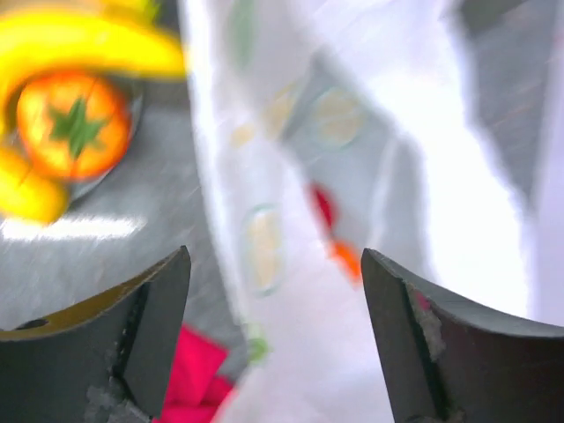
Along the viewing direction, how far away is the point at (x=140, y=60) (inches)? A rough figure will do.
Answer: 10 in
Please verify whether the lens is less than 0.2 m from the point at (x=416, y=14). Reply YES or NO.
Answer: NO
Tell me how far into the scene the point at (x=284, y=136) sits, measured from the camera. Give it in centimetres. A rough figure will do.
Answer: 36 cm
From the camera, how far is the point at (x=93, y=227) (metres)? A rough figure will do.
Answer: 0.33 m
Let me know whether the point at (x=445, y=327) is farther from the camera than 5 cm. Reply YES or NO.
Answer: YES
